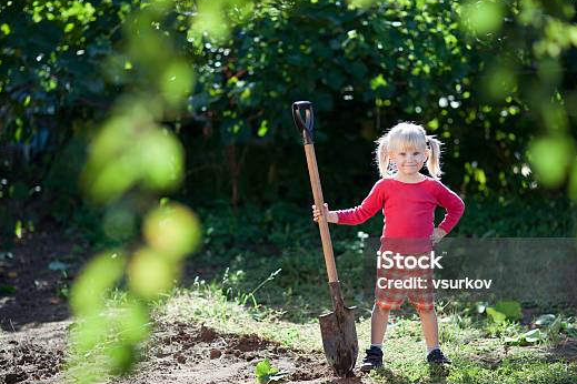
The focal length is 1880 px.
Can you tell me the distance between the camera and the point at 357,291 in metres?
11.0

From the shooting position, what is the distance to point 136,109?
13.9 m

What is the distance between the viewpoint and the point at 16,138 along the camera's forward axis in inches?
560

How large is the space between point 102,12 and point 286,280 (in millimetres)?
2533

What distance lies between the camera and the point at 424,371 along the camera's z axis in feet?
24.1

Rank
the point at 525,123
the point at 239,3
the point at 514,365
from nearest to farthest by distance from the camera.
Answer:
the point at 514,365 → the point at 239,3 → the point at 525,123

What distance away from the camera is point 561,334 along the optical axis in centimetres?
862

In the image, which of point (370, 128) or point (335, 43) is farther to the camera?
point (370, 128)

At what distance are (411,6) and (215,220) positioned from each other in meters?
2.72

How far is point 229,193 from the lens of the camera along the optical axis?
50.9 feet

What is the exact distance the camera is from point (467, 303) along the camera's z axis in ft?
32.9

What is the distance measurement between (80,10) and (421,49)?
2304 millimetres

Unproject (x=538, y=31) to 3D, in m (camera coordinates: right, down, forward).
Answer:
(1.68, -1.08, 12.61)

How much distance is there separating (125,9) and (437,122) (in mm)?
3035

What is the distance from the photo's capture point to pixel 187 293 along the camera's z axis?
1057 cm

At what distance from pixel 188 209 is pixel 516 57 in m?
3.21

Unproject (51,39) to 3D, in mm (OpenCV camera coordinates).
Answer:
(-1494, -964, 11880)

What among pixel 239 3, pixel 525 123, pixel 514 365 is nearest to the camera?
pixel 514 365

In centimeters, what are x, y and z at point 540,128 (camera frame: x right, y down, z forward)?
(183, -46, 1360)

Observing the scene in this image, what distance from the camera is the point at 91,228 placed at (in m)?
14.7

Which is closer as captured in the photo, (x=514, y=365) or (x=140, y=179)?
(x=514, y=365)

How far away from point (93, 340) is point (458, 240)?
399 cm

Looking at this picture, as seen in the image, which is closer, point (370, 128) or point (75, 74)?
point (75, 74)
